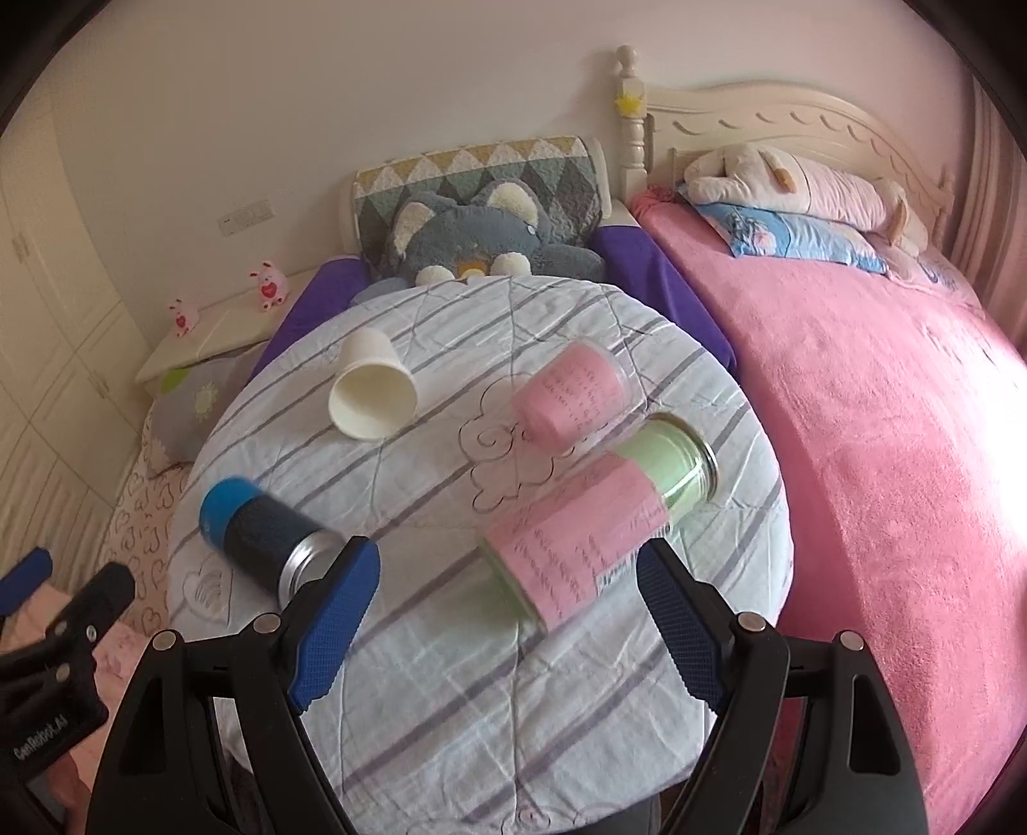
So how long's the small pink cup seen at 579,392, in mm? No need to be exact. Leave out the unit. Answer: 81
is the small pink cup seen at 579,392 over 30 mm wide
Return a boolean. Answer: true
Who's closer to the camera, the grey plush cat cushion seen at 440,239 or the small pink cup seen at 579,392? Answer: small pink cup
